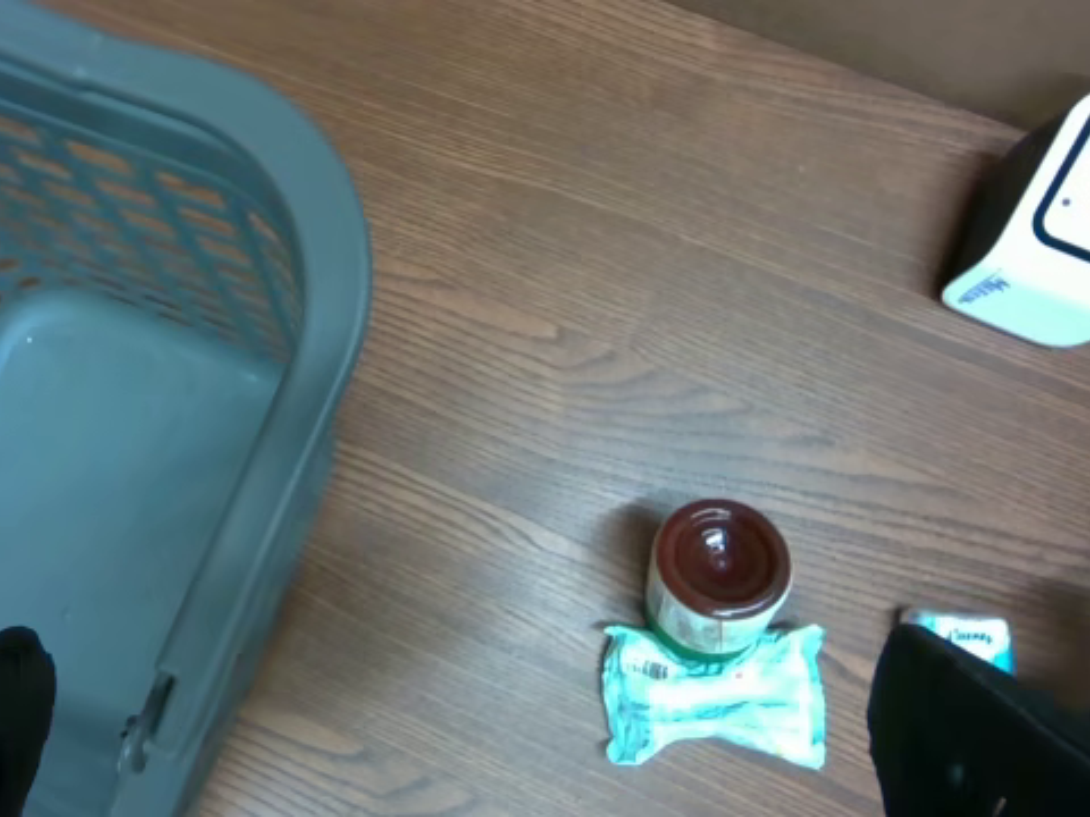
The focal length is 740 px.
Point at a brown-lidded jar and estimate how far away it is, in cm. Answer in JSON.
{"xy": [720, 577], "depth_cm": 36.1}
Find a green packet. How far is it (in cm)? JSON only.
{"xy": [745, 700], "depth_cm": 40.9}
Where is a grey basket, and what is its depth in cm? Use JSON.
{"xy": [39, 257], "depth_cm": 41.1}
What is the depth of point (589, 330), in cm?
47.9
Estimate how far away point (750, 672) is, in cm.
41.3
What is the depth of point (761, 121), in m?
0.50
